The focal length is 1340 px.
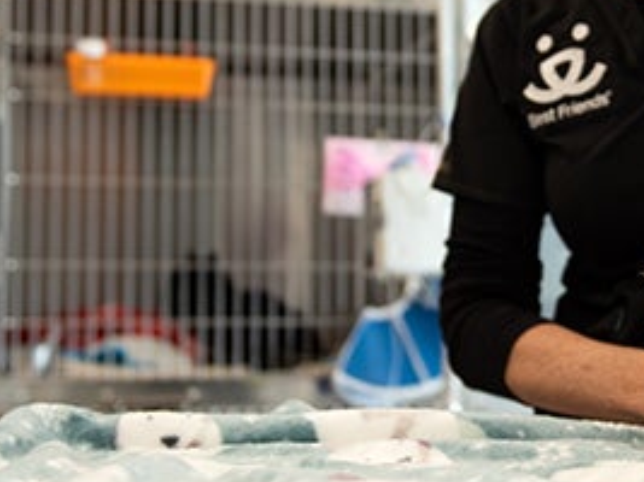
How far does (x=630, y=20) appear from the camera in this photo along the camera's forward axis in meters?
1.18

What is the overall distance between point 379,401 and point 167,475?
1585 mm

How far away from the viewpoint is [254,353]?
97.3 inches

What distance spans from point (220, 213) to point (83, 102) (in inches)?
13.9

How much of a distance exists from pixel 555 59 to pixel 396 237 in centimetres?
108

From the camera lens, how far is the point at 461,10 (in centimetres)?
252

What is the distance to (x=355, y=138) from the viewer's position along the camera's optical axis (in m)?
2.62

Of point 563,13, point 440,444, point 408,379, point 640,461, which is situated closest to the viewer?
point 640,461

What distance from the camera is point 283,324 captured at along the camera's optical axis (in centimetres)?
250

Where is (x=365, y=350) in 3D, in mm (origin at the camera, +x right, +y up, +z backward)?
(77, -189, -2330)

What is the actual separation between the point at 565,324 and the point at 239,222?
1.59 m

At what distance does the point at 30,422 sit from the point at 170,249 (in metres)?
1.77

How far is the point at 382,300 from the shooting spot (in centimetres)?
257

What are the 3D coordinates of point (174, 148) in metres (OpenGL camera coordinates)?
(-0.29, 0.19, -2.69)

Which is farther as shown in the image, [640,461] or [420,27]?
[420,27]

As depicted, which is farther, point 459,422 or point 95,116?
point 95,116

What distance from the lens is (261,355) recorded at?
2.50 meters

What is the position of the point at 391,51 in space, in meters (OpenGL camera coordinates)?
(0.13, 0.36, -2.53)

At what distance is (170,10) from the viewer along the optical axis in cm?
249

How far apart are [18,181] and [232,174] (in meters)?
0.49

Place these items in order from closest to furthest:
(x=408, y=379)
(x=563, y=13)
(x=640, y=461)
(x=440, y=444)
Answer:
(x=640, y=461) < (x=440, y=444) < (x=563, y=13) < (x=408, y=379)

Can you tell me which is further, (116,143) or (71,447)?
(116,143)

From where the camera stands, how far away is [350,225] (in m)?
2.75
